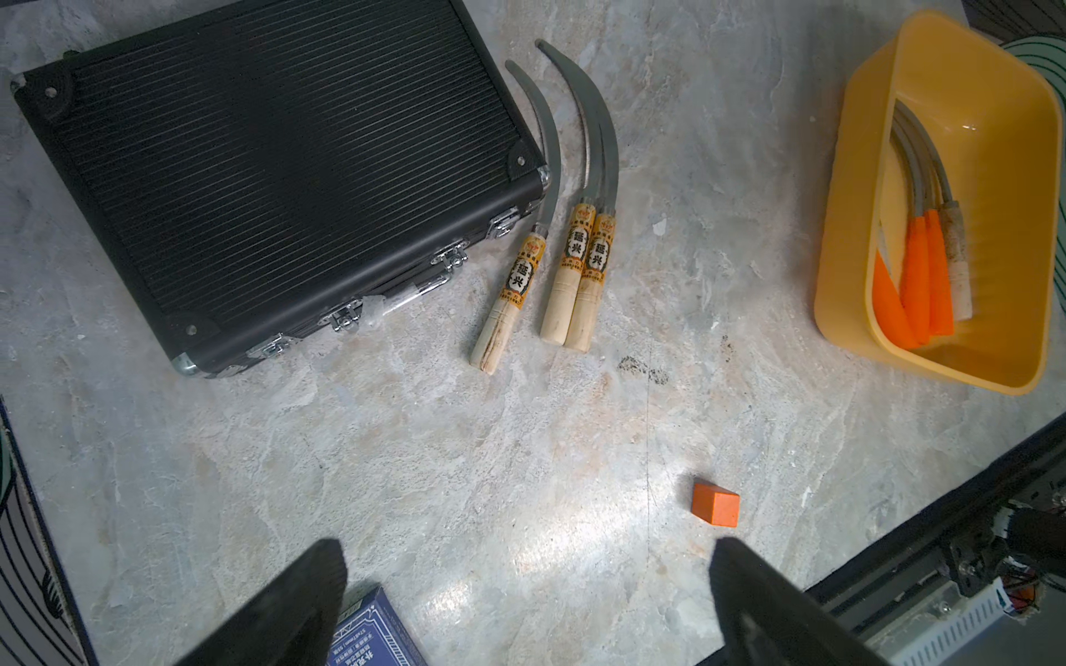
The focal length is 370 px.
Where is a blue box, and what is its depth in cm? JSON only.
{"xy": [372, 641], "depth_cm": 29.4}
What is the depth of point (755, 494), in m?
0.397
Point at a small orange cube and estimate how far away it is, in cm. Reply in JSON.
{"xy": [716, 505], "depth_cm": 35.5}
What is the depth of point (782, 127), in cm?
43.3
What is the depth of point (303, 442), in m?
0.309
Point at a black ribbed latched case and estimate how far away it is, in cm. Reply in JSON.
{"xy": [283, 149], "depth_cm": 26.2}
